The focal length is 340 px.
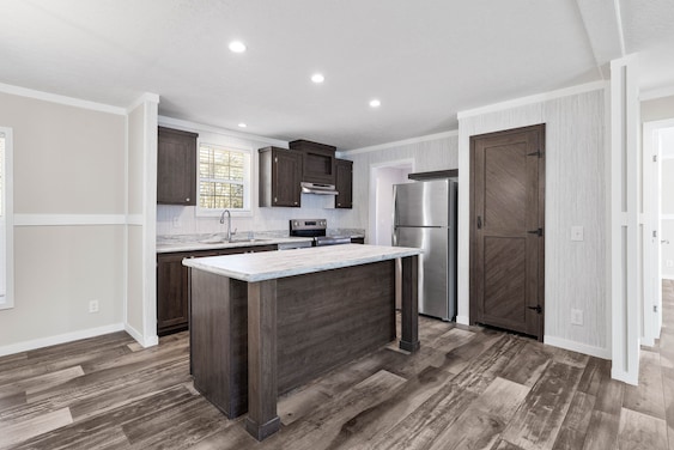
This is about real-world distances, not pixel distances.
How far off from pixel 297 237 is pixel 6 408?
3.73 m

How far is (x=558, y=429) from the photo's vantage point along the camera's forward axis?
6.61ft

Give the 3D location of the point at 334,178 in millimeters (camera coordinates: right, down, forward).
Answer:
(-50, -785, 5745)

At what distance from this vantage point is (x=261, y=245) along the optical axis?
4.37 m

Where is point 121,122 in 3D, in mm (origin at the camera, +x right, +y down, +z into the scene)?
(-2401, -1138, 3660)

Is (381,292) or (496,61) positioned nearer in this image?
(496,61)

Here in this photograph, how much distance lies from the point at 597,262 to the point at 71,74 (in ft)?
15.9

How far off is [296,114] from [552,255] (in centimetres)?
309

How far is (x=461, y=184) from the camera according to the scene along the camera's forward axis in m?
3.95

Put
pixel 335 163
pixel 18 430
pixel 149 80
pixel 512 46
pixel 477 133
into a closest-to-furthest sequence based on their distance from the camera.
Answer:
1. pixel 18 430
2. pixel 512 46
3. pixel 149 80
4. pixel 477 133
5. pixel 335 163

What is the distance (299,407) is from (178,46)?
8.55ft

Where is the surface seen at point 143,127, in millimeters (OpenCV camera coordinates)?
(-1930, -969, 3277)

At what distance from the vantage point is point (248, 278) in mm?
1744

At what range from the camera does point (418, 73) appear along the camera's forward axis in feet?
9.44

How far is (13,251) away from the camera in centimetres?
299

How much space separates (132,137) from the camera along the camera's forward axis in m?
3.54

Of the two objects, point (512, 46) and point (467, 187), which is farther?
point (467, 187)

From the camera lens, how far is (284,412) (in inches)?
83.7

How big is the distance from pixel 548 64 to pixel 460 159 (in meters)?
1.37

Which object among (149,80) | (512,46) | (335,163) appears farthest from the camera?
(335,163)

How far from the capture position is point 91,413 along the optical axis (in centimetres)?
207

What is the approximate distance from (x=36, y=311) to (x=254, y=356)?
2.71 m

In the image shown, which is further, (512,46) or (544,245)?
(544,245)
